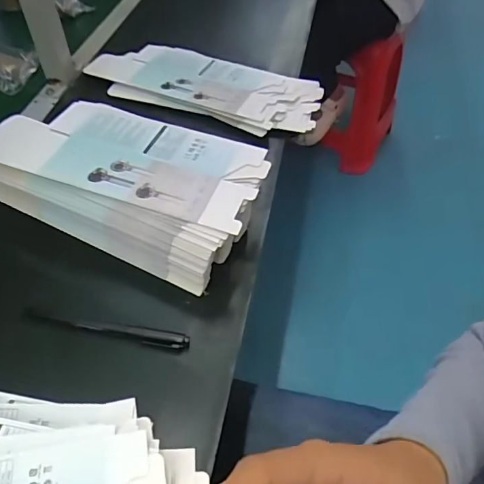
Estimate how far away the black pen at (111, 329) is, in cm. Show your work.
Edges: (25, 311), (189, 344)
Actual size parallel to the image plane ≈ 14.3 cm
Size in pixels = sqrt((189 - 25)^2 + (344 - 311)^2) = 167 px
Focal length ≈ 460 px
Depth = focal length * actual size / size in pixels = 460 * 14.3 / 167 = 39.4 cm
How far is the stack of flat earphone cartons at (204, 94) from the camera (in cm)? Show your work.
Edges: (85, 67), (314, 126)
Actual size parallel to the image plane ≈ 32.5 cm
Size in pixels = sqrt((314 - 85)^2 + (126 - 67)^2) = 236 px
Depth = focal length * actual size / size in pixels = 460 * 32.5 / 236 = 63.3 cm
